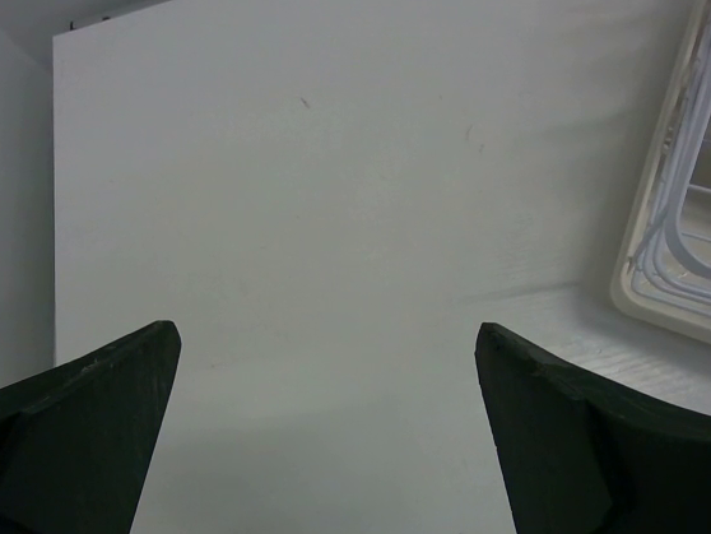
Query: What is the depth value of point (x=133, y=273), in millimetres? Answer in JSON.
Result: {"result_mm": 388}
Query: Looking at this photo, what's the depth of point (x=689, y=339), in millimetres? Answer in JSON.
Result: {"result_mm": 313}
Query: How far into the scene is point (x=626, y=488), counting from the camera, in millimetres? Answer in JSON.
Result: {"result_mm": 71}
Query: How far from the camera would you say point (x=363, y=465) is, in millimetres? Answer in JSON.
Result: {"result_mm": 320}
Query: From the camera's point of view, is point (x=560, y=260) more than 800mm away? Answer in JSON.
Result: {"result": false}
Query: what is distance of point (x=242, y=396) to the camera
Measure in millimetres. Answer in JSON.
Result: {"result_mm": 346}
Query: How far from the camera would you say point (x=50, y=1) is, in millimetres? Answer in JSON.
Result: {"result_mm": 511}
